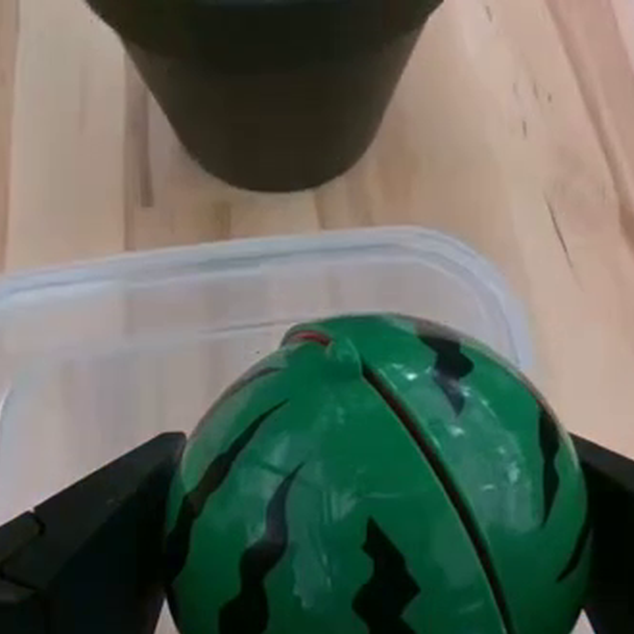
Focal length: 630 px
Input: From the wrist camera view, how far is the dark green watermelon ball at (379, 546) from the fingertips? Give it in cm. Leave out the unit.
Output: 4.3
